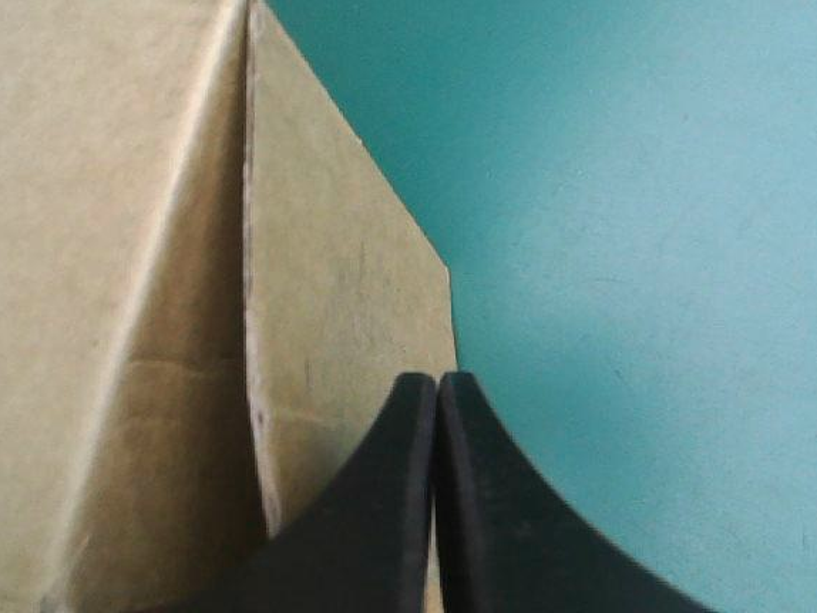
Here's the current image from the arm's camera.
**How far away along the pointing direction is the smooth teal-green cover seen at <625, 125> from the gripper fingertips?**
~16.6 centimetres.

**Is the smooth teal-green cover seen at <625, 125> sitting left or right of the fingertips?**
Right.

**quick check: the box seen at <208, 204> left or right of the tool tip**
Left.

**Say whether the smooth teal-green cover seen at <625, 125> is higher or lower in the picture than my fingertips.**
Higher.

